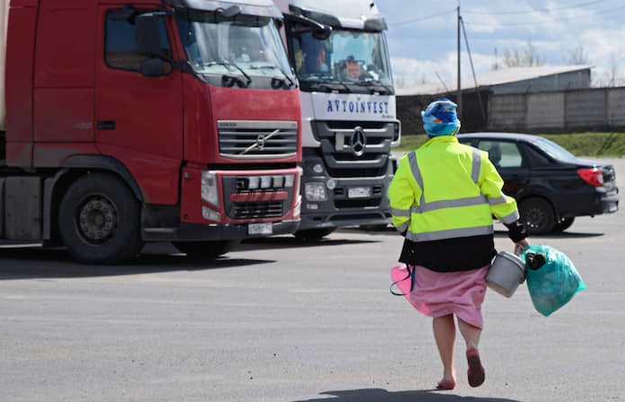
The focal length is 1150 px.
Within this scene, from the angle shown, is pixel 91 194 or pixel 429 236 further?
pixel 91 194

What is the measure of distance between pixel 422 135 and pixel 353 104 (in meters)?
57.1

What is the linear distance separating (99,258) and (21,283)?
1.64 m

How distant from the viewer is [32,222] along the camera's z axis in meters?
14.1

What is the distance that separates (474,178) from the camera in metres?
6.78

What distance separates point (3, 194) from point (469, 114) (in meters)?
64.5

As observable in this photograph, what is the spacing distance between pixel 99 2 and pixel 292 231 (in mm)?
3691

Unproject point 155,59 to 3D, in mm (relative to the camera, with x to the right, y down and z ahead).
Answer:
(-1804, -1624, 13164)

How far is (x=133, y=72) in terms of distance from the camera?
1337 cm

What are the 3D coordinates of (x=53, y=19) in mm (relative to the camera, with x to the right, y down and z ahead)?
(-3111, -2180, 13739)

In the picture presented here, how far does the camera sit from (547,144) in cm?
1949

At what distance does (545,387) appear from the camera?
6.83 m

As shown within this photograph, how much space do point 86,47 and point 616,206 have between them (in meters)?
9.56

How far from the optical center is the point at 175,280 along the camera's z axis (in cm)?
1273

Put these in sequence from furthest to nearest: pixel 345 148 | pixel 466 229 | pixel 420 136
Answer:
pixel 420 136, pixel 345 148, pixel 466 229

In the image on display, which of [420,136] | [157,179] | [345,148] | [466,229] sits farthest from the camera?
[420,136]

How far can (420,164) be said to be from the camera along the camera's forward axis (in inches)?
268

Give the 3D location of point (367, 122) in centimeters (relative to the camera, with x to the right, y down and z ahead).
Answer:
(81, -116, 1688)

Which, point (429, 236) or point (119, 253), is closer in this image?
point (429, 236)

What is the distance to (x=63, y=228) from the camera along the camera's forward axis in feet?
46.0

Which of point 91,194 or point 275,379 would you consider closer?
point 275,379

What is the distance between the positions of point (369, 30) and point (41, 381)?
36.7 feet

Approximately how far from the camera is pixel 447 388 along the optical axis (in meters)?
6.78
